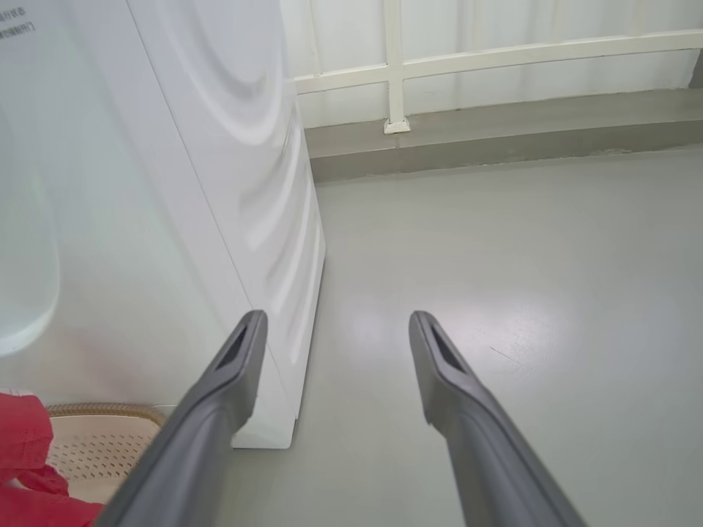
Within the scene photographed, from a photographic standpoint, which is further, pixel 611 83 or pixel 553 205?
pixel 611 83

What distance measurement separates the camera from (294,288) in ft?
1.52

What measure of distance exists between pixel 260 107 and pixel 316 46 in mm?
656

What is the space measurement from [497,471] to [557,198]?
0.82 meters

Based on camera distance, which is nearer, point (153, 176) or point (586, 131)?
point (153, 176)

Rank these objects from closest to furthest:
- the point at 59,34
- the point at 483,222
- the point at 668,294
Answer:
the point at 59,34 < the point at 668,294 < the point at 483,222

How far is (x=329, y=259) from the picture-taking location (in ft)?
2.33

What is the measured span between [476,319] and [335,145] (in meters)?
0.61

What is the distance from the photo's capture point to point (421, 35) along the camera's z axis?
896mm

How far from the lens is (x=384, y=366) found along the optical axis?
510 millimetres

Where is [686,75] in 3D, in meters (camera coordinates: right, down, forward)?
(0.902, -0.506, 0.993)

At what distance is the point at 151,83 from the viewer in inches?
7.48

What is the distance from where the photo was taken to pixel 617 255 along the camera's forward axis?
24.31 inches

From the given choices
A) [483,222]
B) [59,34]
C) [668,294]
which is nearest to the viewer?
[59,34]

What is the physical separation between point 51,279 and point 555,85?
120.7 cm

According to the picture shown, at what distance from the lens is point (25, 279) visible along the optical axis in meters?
0.27

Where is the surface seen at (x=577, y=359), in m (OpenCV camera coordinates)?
(0.291, 0.124, 0.486)

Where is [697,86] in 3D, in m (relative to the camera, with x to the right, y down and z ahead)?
(0.931, -0.478, 0.993)

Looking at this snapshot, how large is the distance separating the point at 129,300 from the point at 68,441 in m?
0.27

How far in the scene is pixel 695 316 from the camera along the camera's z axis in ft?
1.67

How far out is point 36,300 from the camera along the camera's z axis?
0.908ft

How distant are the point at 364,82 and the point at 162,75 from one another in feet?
2.56

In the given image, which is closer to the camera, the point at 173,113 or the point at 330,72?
the point at 173,113
